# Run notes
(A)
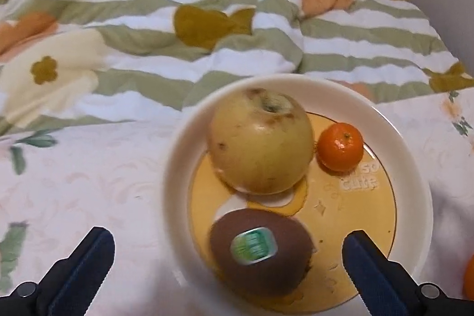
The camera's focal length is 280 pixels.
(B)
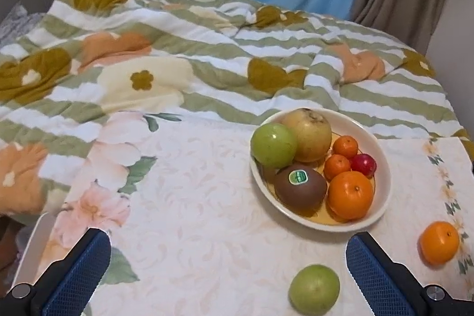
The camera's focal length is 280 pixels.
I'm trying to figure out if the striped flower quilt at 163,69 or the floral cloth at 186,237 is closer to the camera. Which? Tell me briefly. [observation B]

I'd say the floral cloth.

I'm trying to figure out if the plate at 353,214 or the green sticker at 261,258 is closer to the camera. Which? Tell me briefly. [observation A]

I'd say the green sticker.

